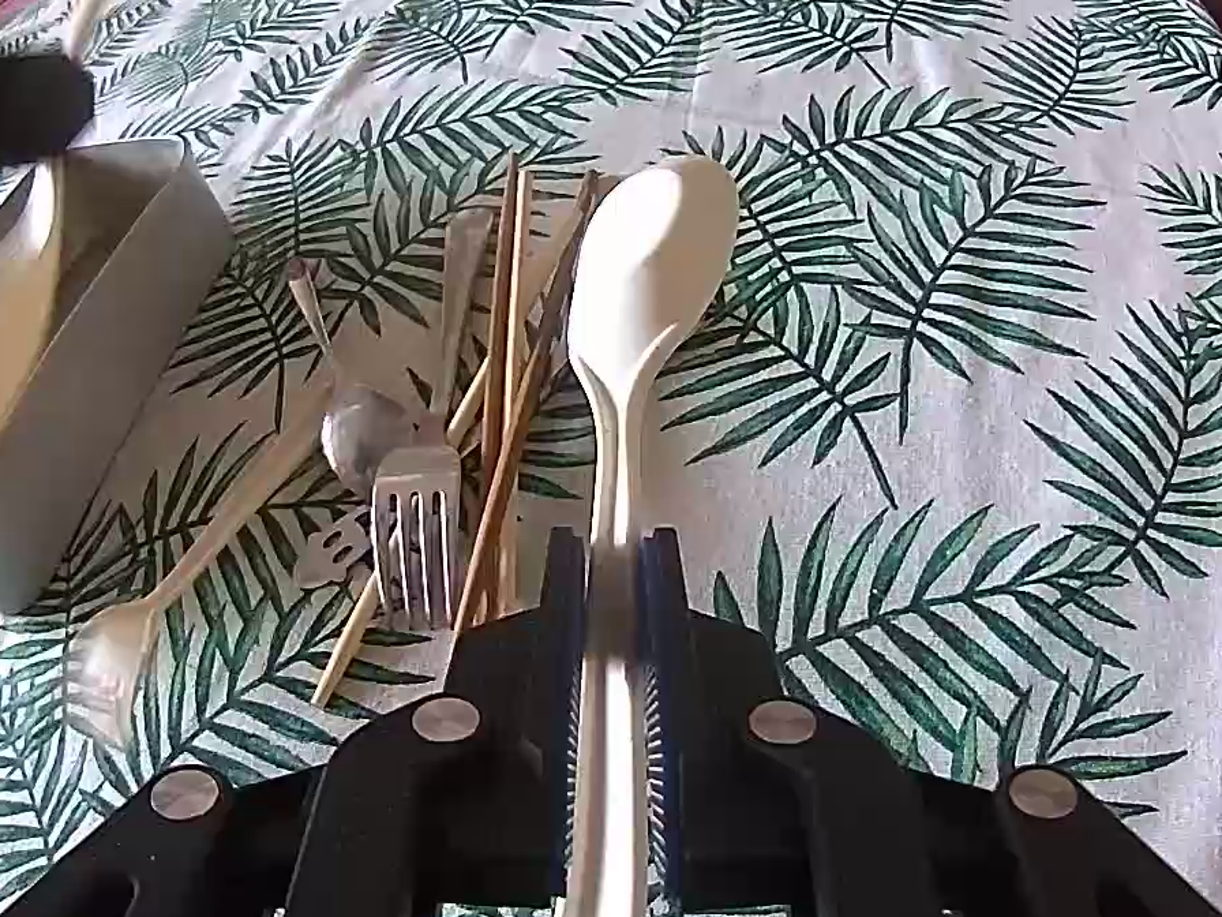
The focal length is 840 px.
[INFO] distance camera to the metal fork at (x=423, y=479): 0.235 m
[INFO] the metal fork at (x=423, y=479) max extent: 0.054 m
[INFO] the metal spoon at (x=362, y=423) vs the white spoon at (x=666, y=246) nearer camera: the white spoon
